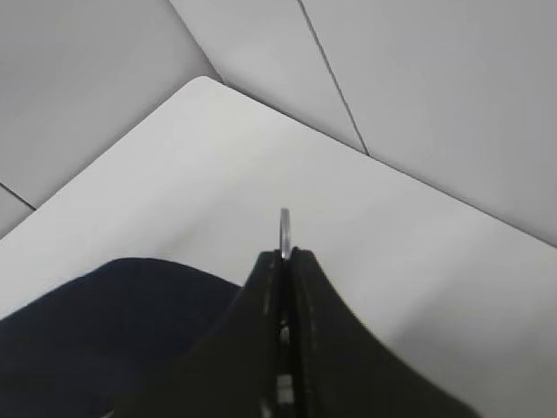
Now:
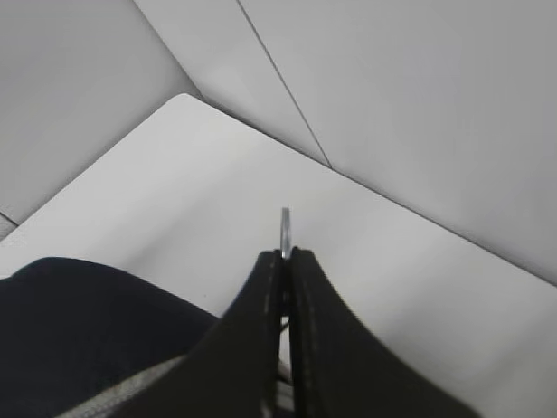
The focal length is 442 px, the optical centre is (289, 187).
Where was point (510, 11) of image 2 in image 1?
out of view
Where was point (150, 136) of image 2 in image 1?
[169, 119]
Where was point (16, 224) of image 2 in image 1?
[33, 208]
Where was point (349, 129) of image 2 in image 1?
[399, 115]
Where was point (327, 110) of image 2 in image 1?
[376, 95]
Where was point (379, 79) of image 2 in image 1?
[449, 63]
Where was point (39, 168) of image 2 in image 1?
[56, 151]
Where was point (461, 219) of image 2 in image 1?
[517, 207]
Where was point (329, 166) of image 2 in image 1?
[366, 152]
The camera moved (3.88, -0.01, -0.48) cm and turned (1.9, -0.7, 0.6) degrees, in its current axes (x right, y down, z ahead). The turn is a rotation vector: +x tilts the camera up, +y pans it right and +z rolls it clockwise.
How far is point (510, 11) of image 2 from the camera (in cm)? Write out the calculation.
Same point in image 1: out of view, so can't triangulate
Depth: about 15.1 cm
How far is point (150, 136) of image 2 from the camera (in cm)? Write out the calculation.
Same point in image 1: (169, 119)
Lens distortion: small
Without the rotation = (169, 119) rotated by (-1.9, 0.7, -0.6) degrees = (175, 135)
Shift in x = 175 - 150 = 25 px
Pixels from centre = 175 - 289 = -114 px
Depth = (focal length * move right - pixels from centre * move ahead) / shift = (442 * 3.88 - (-114) * (-0.48)) / 25 = (1714.96 - 54.72) / 25 = 1660.24 / 25 = 66.4 cm
